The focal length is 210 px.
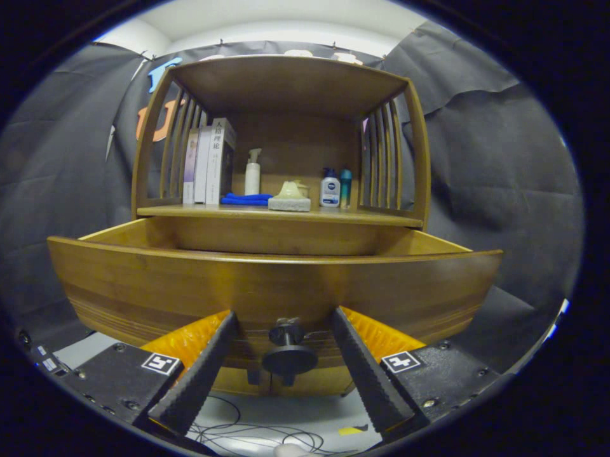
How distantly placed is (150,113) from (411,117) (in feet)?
1.736

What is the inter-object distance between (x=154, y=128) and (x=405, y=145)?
1.099 m

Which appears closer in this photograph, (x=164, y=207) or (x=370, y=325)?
(x=370, y=325)

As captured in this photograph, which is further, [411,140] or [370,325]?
[411,140]

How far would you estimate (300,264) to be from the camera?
0.132 m

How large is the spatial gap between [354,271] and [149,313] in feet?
0.579

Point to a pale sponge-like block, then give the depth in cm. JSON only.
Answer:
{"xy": [290, 203], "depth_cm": 33.4}

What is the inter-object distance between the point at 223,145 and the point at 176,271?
1.481ft

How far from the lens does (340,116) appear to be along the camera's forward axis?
1.967 ft

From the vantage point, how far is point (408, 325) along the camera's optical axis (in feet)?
0.537

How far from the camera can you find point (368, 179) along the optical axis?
1.991 feet

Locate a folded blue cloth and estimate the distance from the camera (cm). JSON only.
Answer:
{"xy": [246, 197], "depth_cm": 49.5}

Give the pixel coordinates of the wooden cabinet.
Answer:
(412,165)

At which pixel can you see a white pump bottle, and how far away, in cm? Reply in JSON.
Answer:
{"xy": [253, 172], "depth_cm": 57.7}

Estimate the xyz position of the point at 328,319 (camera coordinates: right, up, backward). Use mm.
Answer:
(20, -82, -146)

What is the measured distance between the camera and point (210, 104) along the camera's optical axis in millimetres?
470

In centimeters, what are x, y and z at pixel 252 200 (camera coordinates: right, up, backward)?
(-12.9, 7.9, -49.4)

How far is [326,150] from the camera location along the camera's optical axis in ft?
2.094

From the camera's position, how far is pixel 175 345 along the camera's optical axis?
0.075 meters

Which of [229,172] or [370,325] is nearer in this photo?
[370,325]

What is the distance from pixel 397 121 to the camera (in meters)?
0.399
